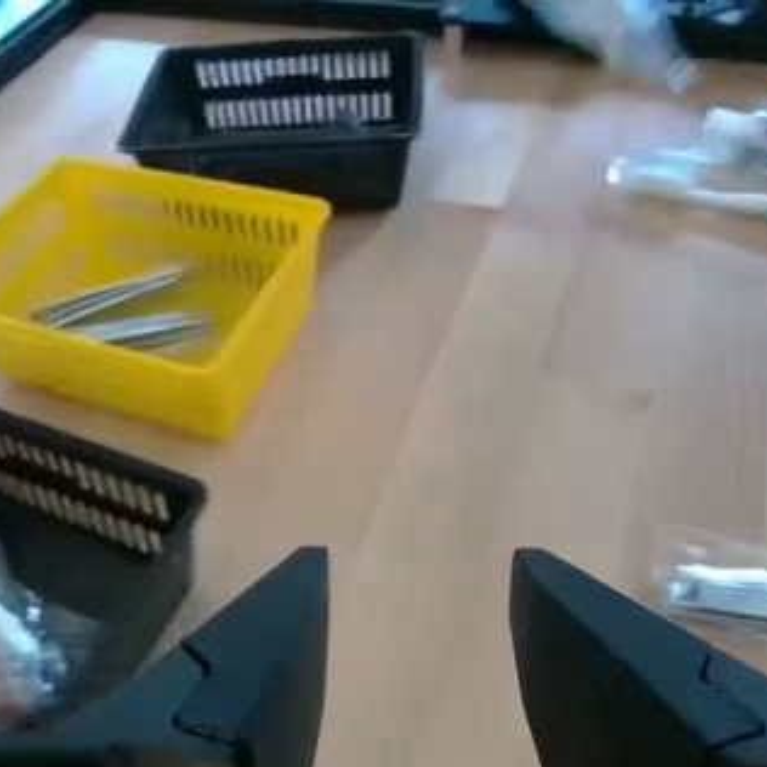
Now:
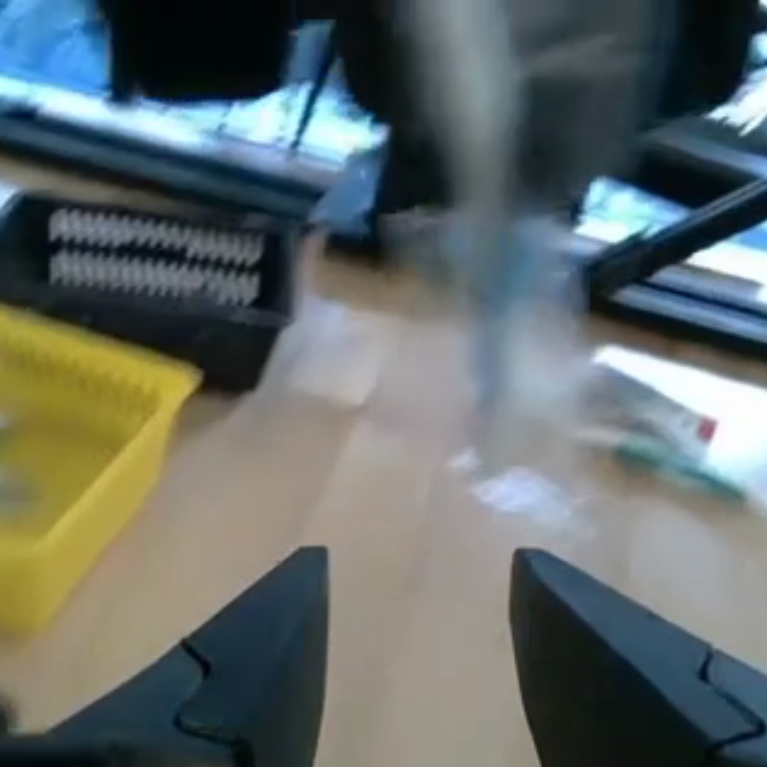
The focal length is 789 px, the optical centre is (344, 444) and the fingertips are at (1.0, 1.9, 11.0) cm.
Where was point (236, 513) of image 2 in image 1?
[384, 324]
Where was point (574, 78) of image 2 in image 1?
out of view
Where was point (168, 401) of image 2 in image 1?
[307, 232]
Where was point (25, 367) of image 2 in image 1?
[189, 219]
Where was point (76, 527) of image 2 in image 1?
[240, 352]
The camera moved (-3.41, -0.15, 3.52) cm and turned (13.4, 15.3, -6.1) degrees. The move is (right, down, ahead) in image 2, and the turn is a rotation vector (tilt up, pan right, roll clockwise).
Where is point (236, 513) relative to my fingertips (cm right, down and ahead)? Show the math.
Same point in image 1: (384, 324)
Lens distortion: small
Corrected for the turn = (384, 324) rotated by (-13.4, -15.3, 6.1) degrees = (173, 503)
Parallax in x = 173 - 236 = -63 px
Pixels from centre = 173 - 344 = -171 px
Depth = (focal length · move right - pixels from centre · move ahead) / parallax = (789 · (-3.41) - (-171) · 3.52) / (-63) = (-2690.49 - (-601.92)) / (-63) = -2088.57 / (-63) = 33.2 cm
Right of the camera = (x - centre x) · depth / focal length = (236 - 344) · 33.2 / 789 = -4.5 cm
Down from the camera = (y - centre y) · depth / focal length = (513 - 444) · 33.2 / 789 = 2.9 cm
Offset = (right, down, depth) - fingertips = (-4.5, 2.9, 33.2) - (1.0, 1.9, 11.0) = (-5.5, 1.0, 22.2) cm
If I closed now, would that point be between the fingertips? no
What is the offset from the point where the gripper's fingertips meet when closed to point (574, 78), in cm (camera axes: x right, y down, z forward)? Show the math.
Same point in image 1: out of view, so can't triangulate
Depth by eye ≈ 9.6 cm
Right of the camera = (x - centre x) · depth / focal length = (574 - 344) · 9.6 / 789 = 2.8 cm
Down from the camera = (y - centre y) · depth / focal length = (78 - 444) · 9.6 / 789 = -4.5 cm
Offset = (right, down, depth) - fingertips = (2.8, -4.5, 9.6) - (1.0, 1.9, 11.0) = (1.8, -6.4, -1.4) cm
If I closed now, would that point be between the fingertips? no
